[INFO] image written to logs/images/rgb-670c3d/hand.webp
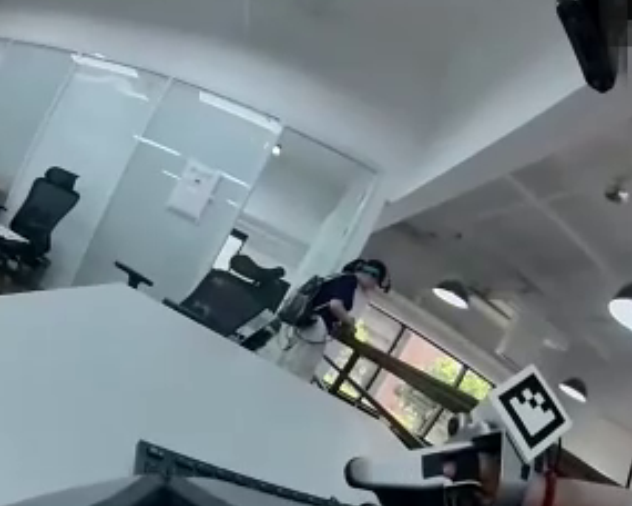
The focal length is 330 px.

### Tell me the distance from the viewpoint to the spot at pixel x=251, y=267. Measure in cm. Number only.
194

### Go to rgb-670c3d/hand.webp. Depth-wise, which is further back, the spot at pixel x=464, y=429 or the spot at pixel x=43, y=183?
spot at pixel x=43, y=183

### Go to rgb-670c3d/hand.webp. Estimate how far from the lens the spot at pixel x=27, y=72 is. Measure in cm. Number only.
280

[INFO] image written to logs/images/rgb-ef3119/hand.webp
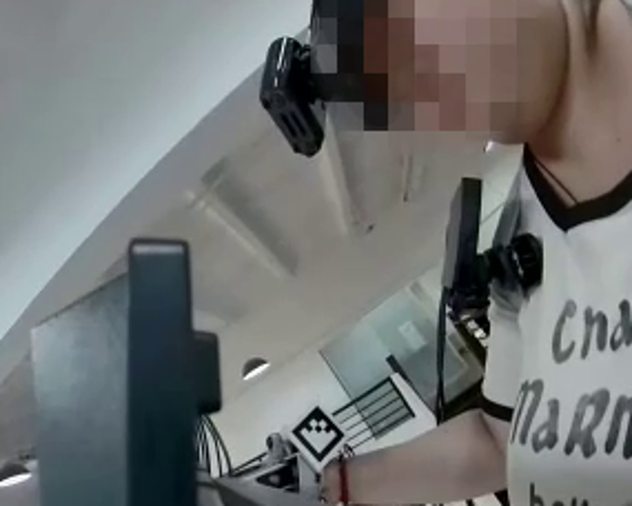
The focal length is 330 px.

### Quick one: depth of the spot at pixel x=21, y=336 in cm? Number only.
112

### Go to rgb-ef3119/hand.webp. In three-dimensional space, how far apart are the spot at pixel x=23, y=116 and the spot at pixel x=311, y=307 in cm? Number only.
620

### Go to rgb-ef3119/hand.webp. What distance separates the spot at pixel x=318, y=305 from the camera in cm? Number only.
720

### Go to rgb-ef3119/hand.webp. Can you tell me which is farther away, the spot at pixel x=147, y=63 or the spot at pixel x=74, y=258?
spot at pixel x=147, y=63

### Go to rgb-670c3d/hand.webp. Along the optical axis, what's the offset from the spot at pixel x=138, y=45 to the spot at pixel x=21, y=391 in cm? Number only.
-282

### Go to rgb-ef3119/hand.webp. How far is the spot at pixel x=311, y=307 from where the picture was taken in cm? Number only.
720

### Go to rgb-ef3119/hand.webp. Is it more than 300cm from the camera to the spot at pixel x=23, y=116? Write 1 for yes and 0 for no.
0

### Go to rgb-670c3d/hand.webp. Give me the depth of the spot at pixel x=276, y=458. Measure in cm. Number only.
43

